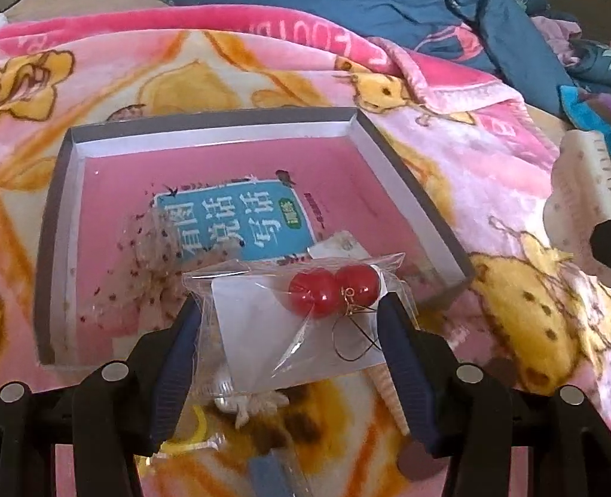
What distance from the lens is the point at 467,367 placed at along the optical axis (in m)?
0.081

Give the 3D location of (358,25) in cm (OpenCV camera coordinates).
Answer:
(8.6, -34.5, 49.5)

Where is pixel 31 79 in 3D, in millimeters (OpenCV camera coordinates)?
(-374, -221, 360)

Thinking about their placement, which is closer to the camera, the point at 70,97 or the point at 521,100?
the point at 70,97

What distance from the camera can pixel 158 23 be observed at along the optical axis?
18.27 inches

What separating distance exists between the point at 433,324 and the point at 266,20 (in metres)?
0.475

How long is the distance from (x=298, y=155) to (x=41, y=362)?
296 mm

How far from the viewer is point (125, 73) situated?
415 millimetres

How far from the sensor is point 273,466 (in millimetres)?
163

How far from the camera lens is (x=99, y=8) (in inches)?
24.35

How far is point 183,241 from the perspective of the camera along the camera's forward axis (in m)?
0.272

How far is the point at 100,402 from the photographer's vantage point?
0.212 ft

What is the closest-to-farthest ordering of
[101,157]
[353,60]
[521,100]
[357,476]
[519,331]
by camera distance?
[357,476] → [519,331] → [101,157] → [353,60] → [521,100]

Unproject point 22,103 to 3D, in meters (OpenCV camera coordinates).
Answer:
(-0.348, -0.168, 0.326)

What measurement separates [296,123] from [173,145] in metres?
0.128

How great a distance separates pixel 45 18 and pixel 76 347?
0.823 meters

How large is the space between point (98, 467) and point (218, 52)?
1.723 ft

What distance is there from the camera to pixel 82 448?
52 millimetres

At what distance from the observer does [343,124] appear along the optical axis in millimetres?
390

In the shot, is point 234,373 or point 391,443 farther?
point 391,443

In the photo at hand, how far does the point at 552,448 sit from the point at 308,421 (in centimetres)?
17.2

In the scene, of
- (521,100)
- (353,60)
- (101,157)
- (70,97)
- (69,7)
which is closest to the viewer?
(101,157)

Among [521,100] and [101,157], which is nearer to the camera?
[101,157]
